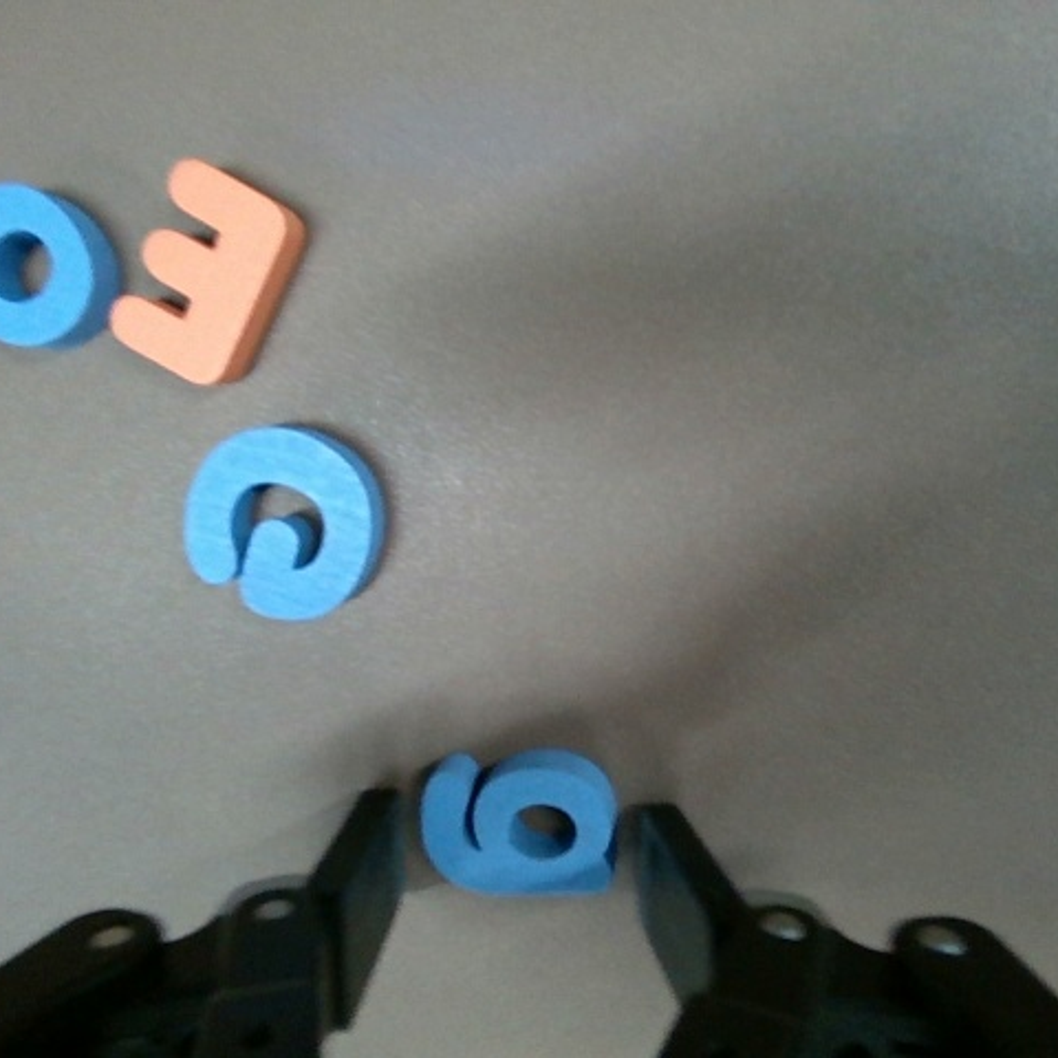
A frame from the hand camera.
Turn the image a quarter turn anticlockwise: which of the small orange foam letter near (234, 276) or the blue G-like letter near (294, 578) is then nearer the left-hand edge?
the small orange foam letter
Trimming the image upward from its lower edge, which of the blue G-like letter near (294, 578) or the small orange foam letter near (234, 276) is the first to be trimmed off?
the blue G-like letter
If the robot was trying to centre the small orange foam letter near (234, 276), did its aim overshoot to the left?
no
